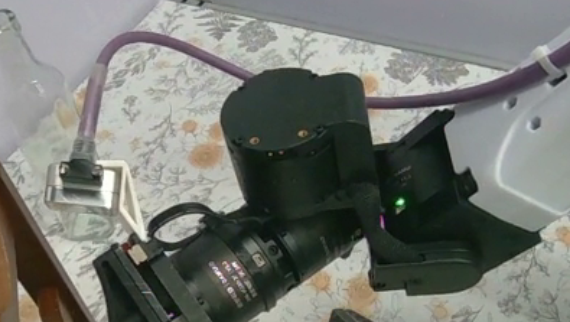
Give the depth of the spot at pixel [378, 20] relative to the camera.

34.8 in from the camera.

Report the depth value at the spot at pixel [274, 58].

About 32.3 in from the camera.

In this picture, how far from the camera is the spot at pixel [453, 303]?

About 22.3 in from the camera.

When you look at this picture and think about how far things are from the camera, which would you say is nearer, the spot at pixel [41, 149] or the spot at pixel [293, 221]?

The spot at pixel [293, 221] is the nearer one.

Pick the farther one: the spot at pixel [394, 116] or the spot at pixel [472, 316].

The spot at pixel [394, 116] is the more distant one.

